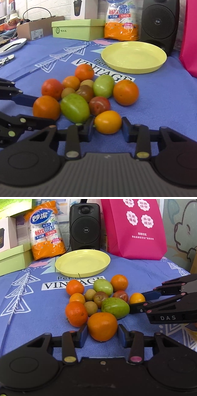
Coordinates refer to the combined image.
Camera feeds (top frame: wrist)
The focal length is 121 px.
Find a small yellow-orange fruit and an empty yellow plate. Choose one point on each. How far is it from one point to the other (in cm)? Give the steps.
Small yellow-orange fruit: at (108, 121), depth ≈ 12.1 cm
Empty yellow plate: at (134, 57), depth ≈ 34.2 cm
Offset across the image ≈ 15.1 cm
Depth offset = 34.2 − 12.1 = 22.1 cm
Distance = √(offset across the image² + depth offset²) = √(15.1² + 22.1²) = 26.8 cm
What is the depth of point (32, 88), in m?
0.23
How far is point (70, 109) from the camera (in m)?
0.16
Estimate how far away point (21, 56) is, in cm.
39.0
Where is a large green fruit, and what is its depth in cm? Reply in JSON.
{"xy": [75, 108], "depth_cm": 15.6}
